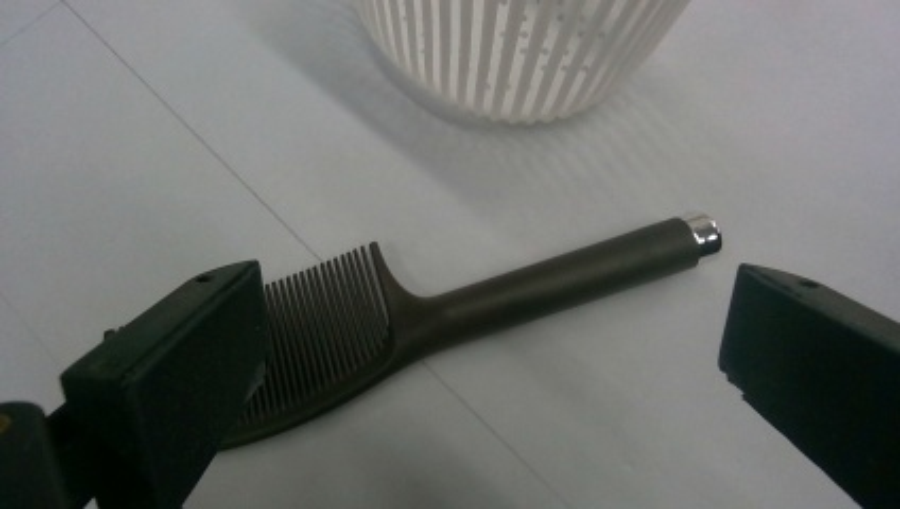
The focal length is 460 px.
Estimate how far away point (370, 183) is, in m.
0.180
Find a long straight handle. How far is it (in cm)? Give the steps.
Position in the image: (663, 249)
Edges: (419, 329), (719, 230)
Span in the image = √((719 - 419)² + (329 - 230)²) = 316 px
Actual span ≈ 10.9 cm
Distance = focal length × actual span / span in the image = 460 × 10.9 / 316 = 15.9 cm
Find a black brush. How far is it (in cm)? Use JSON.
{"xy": [355, 327], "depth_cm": 16.0}
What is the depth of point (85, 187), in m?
0.181
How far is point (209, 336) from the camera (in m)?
0.071
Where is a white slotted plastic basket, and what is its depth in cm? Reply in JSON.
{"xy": [523, 58], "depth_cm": 13.8}
